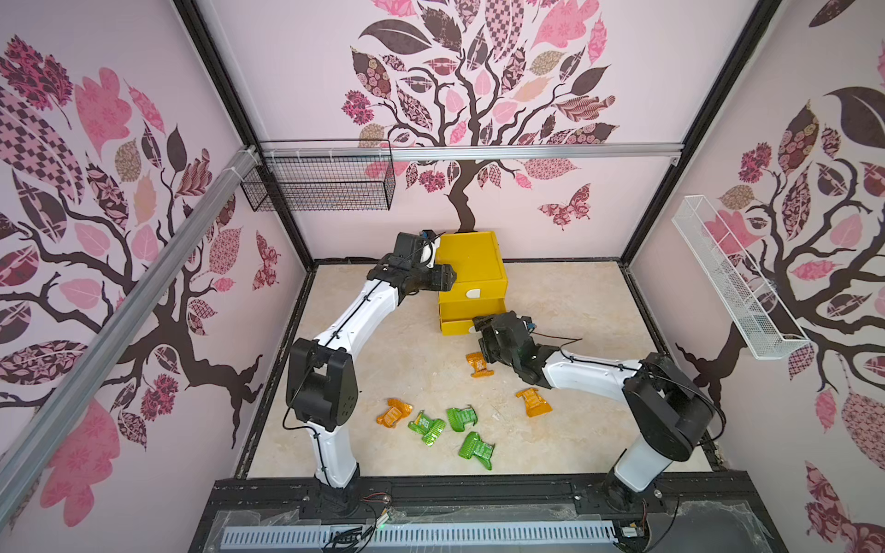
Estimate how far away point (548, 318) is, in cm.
107.0
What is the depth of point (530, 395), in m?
0.892
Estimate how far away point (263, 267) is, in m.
0.997
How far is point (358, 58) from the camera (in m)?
0.799
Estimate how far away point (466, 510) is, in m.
0.739
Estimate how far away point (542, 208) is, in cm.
113.1
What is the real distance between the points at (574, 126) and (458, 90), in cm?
32.9
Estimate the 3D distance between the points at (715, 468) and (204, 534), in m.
1.176
